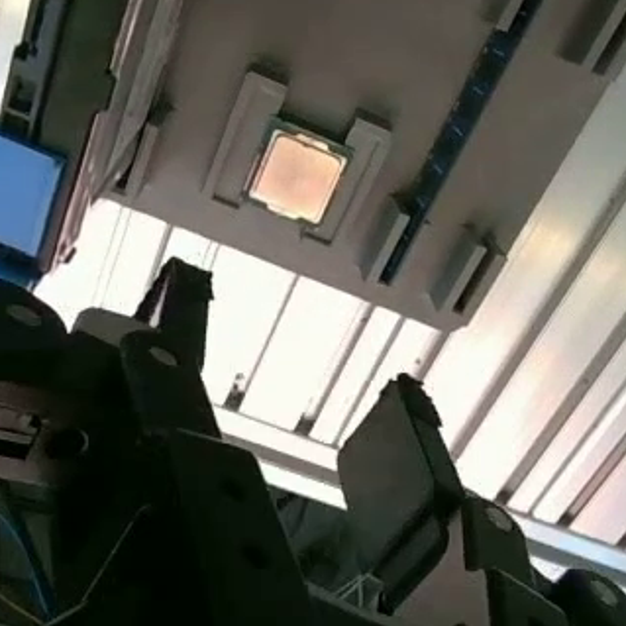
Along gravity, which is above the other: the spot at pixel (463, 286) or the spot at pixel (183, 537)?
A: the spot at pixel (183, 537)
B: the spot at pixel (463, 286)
A
